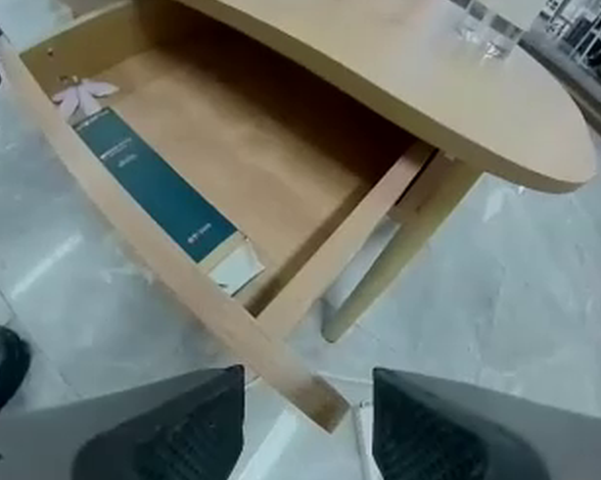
(1) Which sits further from the lens, point (582, 279) or point (329, 216)?
A: point (582, 279)
B: point (329, 216)
Solution: A
(2) Point (508, 55) closer than point (177, 308)?
A: Yes
B: No
Solution: A
(3) Farther one, point (566, 334) or point (310, 91)?
A: point (310, 91)
B: point (566, 334)
Solution: B
(4) Find the distance between point (220, 77) and the camera.
A: 0.197 meters
B: 0.288 meters
Solution: B
